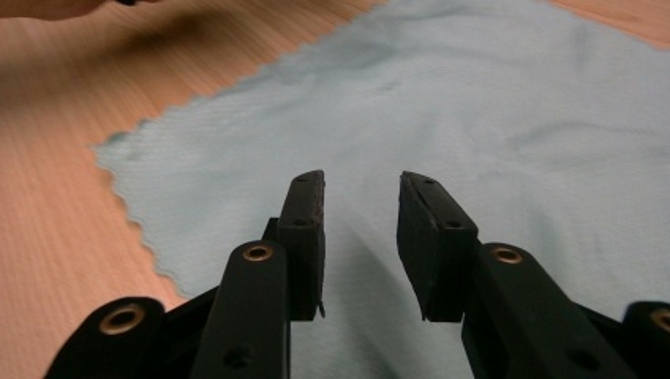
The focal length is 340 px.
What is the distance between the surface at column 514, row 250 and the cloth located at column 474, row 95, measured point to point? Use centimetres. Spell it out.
twelve centimetres
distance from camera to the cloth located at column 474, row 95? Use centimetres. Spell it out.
seventeen centimetres
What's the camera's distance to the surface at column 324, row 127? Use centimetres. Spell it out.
sixteen centimetres
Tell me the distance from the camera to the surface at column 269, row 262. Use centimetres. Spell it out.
seven centimetres
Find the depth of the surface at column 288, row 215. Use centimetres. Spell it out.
eight centimetres
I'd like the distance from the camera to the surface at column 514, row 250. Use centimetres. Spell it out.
seven centimetres
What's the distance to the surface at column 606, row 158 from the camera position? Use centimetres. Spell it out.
fourteen centimetres
